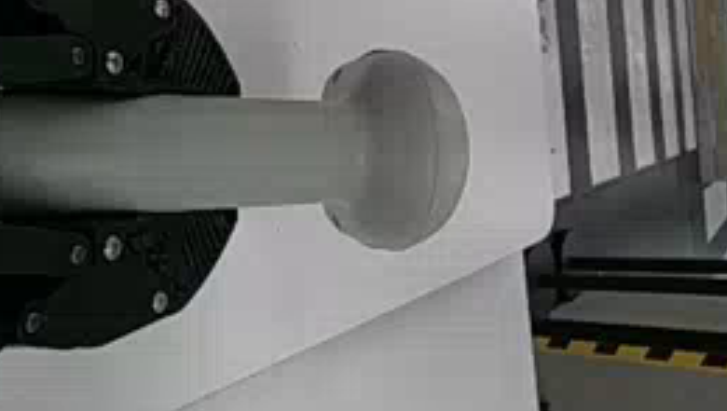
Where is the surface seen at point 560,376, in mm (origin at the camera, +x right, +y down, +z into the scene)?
(780, 671, 2389)

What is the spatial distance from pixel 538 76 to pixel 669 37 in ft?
16.533

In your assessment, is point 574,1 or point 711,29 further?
point 711,29

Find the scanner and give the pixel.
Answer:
(398, 152)

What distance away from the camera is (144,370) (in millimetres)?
294

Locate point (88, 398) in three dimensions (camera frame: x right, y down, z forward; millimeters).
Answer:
(-115, 80, 276)

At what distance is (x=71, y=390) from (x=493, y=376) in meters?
0.456

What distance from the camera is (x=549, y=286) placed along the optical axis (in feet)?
7.777

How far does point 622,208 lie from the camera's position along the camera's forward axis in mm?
3506

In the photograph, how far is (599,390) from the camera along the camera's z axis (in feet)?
7.529

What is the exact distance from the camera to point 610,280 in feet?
7.279

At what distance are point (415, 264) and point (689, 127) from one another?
585.5 centimetres

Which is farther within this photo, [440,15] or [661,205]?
[661,205]

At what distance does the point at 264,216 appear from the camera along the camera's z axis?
0.346m

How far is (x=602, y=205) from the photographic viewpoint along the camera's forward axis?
3.213m

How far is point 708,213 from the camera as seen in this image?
607.7 cm

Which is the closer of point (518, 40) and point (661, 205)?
point (518, 40)

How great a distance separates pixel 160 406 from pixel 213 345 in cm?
3.6
